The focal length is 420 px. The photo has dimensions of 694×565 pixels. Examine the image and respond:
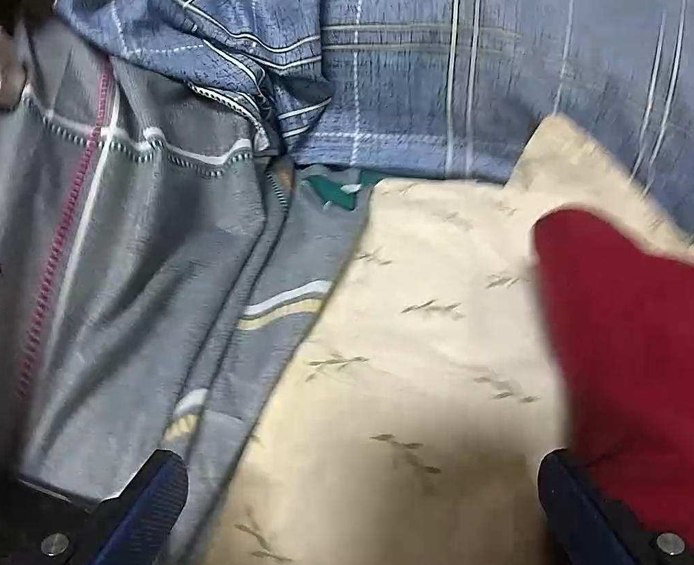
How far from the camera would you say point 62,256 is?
0.162 metres

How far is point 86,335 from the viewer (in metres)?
0.159

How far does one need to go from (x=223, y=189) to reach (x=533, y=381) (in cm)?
19.7

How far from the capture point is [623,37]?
212mm

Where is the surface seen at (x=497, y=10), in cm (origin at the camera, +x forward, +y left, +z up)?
(23.0, -9.7, 18.6)

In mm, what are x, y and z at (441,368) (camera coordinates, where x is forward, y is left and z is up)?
(154, -35, -32)

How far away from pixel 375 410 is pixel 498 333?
0.063 metres

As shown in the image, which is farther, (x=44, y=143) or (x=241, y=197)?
(x=241, y=197)

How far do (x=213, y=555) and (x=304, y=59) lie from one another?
11.22 inches

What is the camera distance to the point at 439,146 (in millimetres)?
292

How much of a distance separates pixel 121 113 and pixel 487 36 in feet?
0.752

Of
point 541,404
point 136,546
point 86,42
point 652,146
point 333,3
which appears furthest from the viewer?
point 333,3

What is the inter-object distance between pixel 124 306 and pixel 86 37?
18.7 cm

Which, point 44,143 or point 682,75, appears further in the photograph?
point 682,75

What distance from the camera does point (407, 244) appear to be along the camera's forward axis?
0.220 m

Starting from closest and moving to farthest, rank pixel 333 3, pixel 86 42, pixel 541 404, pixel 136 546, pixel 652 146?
pixel 136 546, pixel 541 404, pixel 86 42, pixel 652 146, pixel 333 3

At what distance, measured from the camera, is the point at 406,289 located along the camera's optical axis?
19.5 cm

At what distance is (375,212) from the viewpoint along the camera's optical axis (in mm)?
247

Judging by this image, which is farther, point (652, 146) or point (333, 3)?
point (333, 3)

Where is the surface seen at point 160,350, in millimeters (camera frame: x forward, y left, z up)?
(168, 80, -28)

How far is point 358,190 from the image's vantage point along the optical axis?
267 millimetres

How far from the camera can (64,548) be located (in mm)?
57

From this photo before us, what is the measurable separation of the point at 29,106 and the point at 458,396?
0.806 ft
